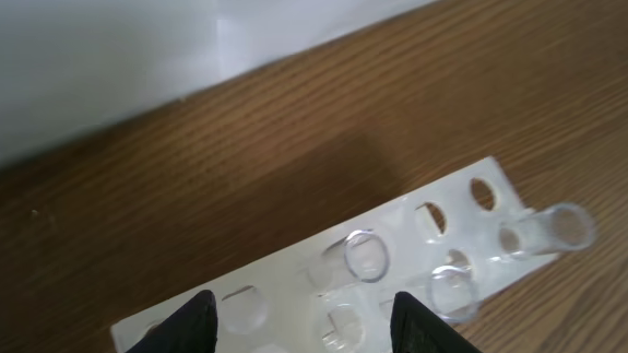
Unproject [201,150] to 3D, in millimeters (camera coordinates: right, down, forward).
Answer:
(-78, -18, 244)

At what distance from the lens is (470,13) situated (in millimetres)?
338

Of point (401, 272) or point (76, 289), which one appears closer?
point (401, 272)

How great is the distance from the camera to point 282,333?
0.135 metres

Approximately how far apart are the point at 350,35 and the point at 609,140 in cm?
24.2

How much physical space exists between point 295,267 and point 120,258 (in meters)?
0.133

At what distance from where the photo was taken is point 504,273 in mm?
154

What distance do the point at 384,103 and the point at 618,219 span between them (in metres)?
0.207

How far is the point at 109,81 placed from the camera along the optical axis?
209mm

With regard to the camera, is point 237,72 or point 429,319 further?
point 237,72

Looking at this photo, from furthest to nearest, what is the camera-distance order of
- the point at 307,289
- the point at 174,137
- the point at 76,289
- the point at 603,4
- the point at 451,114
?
the point at 603,4 → the point at 451,114 → the point at 174,137 → the point at 76,289 → the point at 307,289

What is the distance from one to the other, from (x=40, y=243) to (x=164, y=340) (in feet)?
0.642

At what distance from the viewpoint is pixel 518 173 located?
0.936 ft

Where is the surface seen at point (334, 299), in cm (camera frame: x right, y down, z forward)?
(0.8, 5.0, 14.2)

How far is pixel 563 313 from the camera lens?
0.822ft

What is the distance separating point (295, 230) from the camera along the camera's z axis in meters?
0.236

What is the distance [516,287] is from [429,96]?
159mm

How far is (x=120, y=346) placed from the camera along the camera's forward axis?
12.0cm

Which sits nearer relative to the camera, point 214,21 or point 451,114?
point 214,21

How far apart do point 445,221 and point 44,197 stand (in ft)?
0.777

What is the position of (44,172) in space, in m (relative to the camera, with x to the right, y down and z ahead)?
(-0.174, -0.003, 0.221)

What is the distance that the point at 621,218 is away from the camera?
11.26 inches

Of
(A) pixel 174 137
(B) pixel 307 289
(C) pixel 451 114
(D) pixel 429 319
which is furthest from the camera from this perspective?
(C) pixel 451 114
